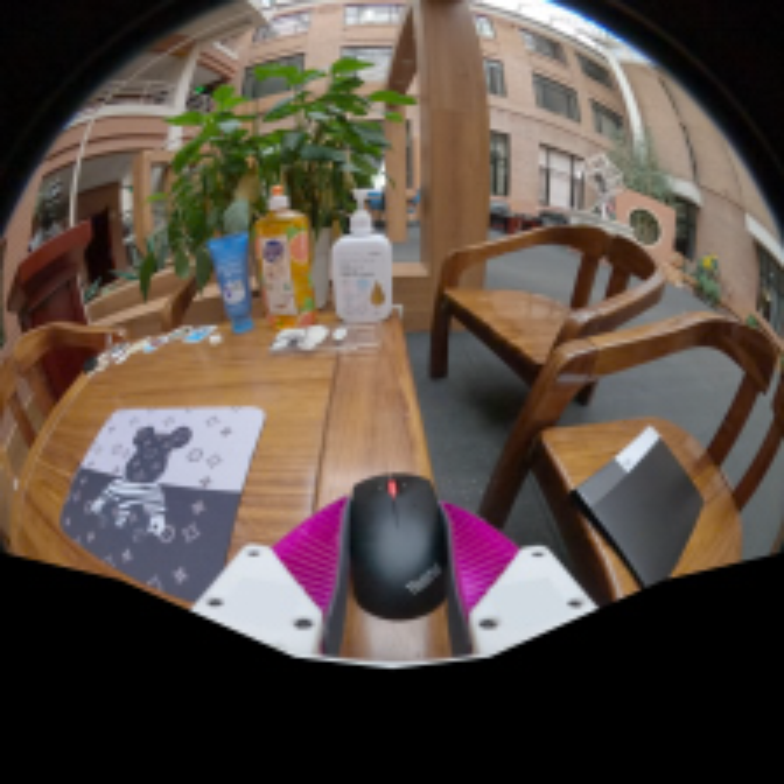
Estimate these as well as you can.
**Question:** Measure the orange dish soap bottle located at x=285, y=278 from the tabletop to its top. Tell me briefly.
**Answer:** It's 18.4 centimetres tall.

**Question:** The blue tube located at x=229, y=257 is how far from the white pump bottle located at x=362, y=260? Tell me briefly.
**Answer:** 20.7 centimetres or so.

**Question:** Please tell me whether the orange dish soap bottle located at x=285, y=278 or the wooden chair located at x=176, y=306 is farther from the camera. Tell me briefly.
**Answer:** The wooden chair is more distant.

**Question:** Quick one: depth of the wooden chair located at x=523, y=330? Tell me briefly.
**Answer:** I'd estimate 82.5 centimetres.

